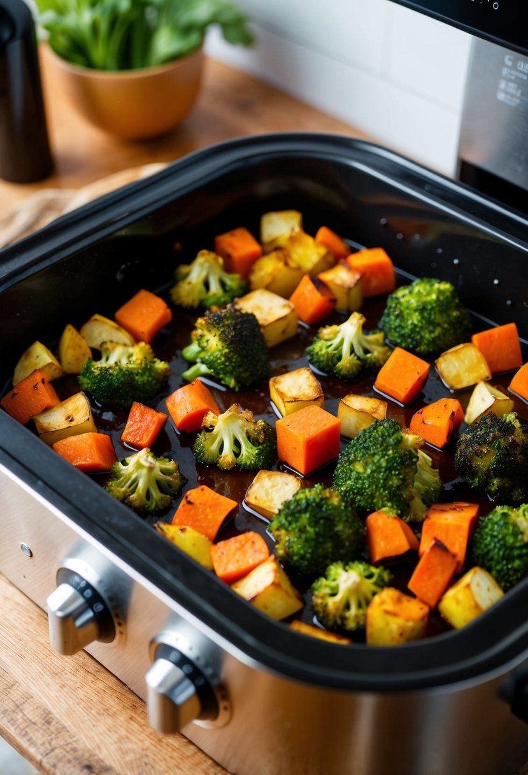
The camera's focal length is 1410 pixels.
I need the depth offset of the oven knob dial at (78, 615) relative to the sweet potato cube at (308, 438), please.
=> -104 mm
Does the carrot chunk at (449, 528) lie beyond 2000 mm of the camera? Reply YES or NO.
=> NO
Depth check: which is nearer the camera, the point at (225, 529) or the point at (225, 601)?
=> The point at (225, 601)
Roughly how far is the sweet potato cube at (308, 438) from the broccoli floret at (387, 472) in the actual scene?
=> 55 mm
